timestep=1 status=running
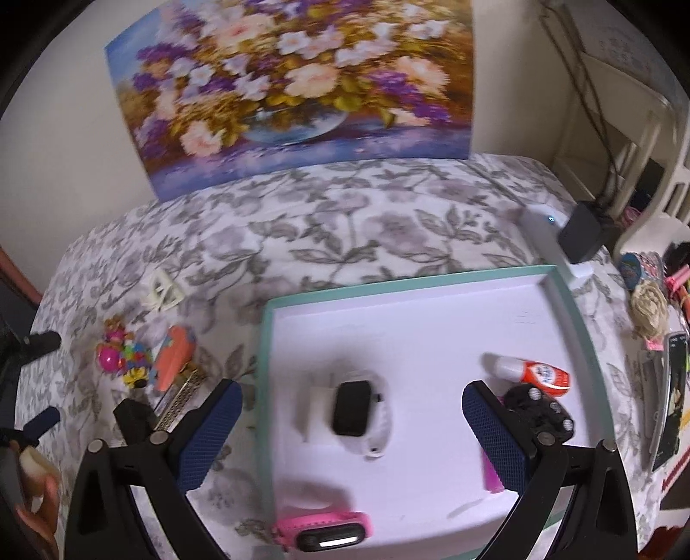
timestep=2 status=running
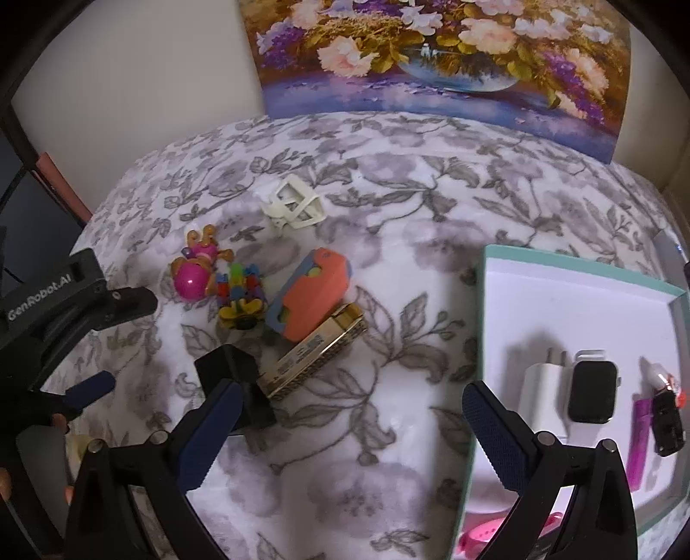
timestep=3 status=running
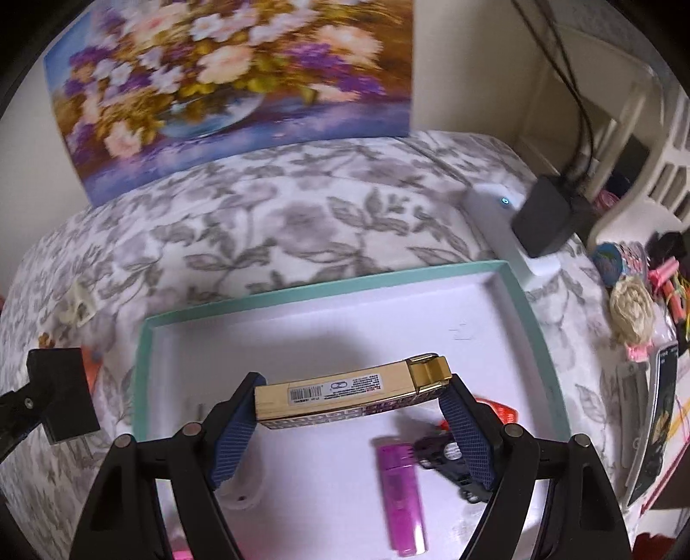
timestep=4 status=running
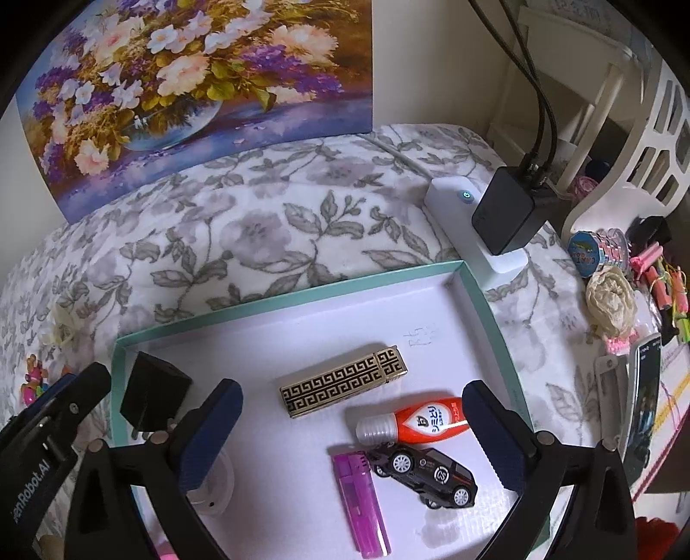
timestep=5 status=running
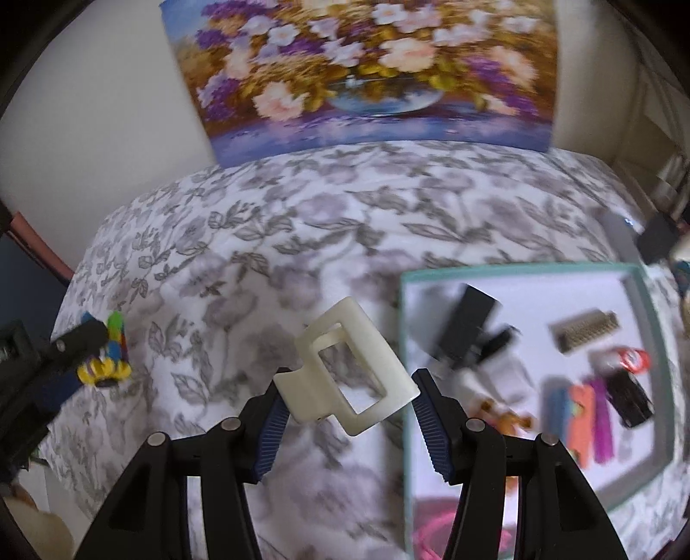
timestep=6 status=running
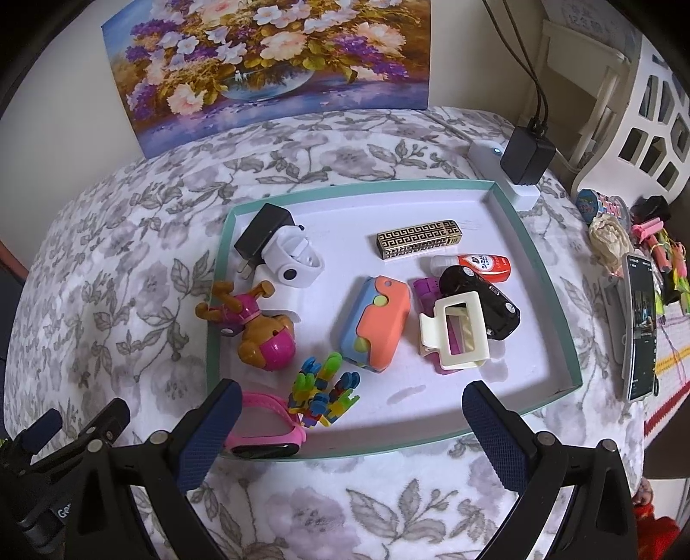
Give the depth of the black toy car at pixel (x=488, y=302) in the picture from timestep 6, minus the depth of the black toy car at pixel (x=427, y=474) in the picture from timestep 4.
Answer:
64 mm.
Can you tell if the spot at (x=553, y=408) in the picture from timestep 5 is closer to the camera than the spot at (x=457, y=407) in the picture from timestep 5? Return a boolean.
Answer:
False
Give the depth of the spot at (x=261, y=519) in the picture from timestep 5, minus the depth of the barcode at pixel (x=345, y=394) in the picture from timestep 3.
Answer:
61 mm.
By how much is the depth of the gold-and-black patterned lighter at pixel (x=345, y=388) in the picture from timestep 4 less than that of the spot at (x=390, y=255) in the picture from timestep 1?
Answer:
116 mm.
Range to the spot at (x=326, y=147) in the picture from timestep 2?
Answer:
290 mm.
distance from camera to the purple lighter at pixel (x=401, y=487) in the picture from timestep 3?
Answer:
128 mm.
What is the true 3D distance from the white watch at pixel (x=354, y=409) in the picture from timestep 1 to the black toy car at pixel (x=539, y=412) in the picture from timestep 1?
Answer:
143 mm.
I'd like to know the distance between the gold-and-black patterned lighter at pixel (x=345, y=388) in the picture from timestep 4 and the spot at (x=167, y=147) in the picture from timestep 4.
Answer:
391 mm.
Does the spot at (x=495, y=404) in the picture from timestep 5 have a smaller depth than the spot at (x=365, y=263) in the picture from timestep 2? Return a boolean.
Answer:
True
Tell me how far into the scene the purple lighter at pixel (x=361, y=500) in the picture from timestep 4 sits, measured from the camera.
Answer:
131 mm.
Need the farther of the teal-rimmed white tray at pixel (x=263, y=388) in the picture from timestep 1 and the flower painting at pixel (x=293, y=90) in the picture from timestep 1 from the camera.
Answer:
The flower painting.
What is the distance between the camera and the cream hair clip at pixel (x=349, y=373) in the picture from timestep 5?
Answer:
208 mm.
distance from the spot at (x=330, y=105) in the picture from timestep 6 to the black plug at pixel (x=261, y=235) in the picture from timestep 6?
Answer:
336 mm.
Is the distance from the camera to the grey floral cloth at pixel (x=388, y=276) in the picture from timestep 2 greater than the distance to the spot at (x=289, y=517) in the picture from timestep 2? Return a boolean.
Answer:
True
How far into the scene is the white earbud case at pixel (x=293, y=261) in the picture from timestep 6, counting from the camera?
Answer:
182 mm.
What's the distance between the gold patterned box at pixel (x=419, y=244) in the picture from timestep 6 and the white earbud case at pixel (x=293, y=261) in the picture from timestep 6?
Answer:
113 mm.
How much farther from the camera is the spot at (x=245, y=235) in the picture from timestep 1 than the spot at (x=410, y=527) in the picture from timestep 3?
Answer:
187 mm.
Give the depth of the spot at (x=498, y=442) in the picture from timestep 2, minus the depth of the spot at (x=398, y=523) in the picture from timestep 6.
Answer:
-72 mm.
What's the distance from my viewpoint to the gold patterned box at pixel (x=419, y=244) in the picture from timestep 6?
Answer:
227 mm.
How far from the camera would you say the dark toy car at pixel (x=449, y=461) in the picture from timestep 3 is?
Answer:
117 mm.
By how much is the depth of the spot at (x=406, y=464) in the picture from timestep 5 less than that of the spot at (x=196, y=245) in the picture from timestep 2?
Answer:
68 mm.
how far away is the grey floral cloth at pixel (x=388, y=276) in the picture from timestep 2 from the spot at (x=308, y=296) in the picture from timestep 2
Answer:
62 mm.
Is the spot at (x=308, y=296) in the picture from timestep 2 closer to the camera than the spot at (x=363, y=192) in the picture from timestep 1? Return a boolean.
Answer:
True
